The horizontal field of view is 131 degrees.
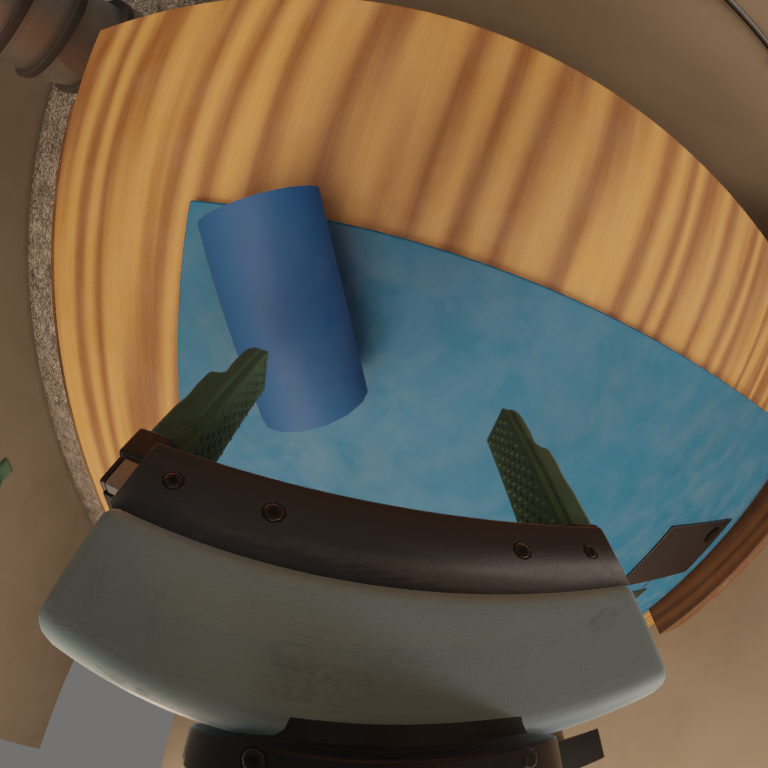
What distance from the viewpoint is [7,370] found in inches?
33.36

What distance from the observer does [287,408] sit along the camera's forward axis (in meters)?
0.198

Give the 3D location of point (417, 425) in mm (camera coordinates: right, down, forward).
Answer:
(30, 37, 296)

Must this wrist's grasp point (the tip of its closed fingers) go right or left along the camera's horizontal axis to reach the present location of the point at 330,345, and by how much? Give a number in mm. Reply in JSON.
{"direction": "left", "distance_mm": 31}

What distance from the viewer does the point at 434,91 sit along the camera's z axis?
17.9cm

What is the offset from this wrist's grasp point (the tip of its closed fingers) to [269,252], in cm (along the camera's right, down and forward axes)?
(-5.9, -7.5, 0.6)

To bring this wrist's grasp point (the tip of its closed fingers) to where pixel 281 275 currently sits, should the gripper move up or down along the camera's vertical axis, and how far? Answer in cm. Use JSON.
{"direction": "up", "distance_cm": 6.4}

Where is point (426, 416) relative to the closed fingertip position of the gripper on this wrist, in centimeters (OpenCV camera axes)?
(3.7, 2.2, 13.9)

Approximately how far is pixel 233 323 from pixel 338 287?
0.067 meters

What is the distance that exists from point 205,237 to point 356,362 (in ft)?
0.403

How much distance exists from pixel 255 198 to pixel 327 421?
0.136 metres

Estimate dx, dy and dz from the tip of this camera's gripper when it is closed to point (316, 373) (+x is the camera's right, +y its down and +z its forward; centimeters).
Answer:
(-3.9, -1.3, 4.0)

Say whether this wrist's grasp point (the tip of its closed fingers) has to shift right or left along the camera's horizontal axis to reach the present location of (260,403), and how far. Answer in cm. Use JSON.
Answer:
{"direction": "left", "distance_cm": 8.0}

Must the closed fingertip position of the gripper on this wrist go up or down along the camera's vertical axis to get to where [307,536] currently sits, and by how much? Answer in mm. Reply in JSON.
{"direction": "down", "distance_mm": 20}

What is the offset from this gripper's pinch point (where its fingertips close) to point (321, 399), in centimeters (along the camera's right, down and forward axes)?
(-3.8, 0.3, 4.6)

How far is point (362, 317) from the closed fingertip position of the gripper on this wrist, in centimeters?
11.7

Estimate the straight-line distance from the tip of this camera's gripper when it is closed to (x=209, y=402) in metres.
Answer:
0.078

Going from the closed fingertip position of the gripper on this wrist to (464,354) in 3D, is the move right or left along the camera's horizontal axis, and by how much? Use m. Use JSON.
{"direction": "right", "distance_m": 0.065}

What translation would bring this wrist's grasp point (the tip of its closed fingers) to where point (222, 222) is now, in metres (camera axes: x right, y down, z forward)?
(-0.085, -0.092, -0.003)

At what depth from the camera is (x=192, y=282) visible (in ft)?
0.783
